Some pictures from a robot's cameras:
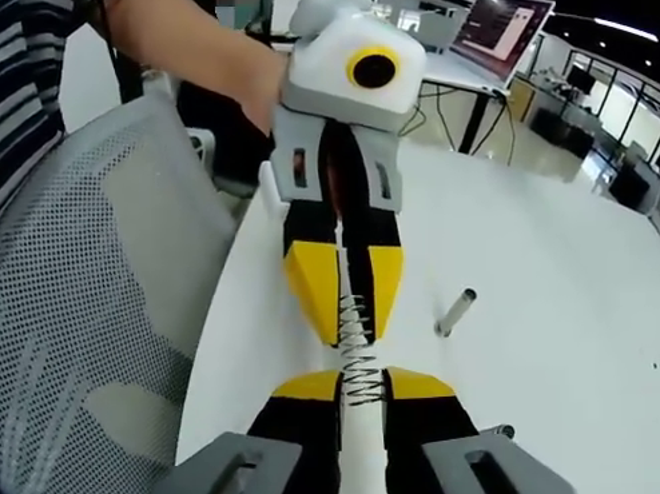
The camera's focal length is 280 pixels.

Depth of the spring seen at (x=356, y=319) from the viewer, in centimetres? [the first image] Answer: 13.2 centimeters.
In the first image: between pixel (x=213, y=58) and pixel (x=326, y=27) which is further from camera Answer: Pixel (x=213, y=58).
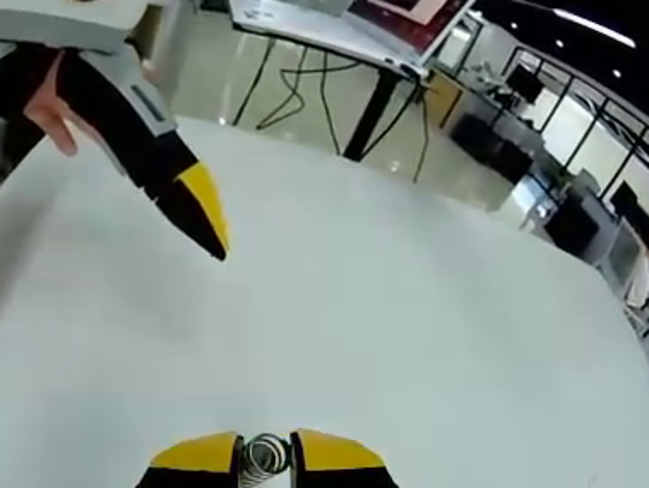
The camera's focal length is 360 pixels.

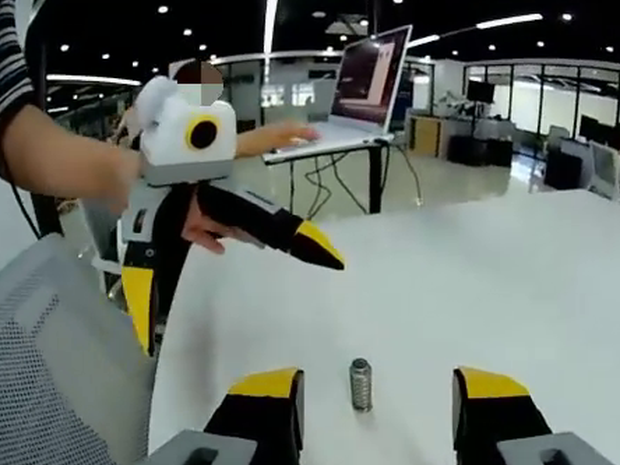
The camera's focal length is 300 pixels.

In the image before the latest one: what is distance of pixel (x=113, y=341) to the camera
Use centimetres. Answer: 16.8 centimeters.
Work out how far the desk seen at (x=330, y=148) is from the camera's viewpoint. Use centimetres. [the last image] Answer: 55.0 centimeters.
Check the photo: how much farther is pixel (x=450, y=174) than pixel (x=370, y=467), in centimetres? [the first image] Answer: 29.1 centimeters.
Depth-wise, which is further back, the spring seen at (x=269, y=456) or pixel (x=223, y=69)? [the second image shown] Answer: Pixel (x=223, y=69).
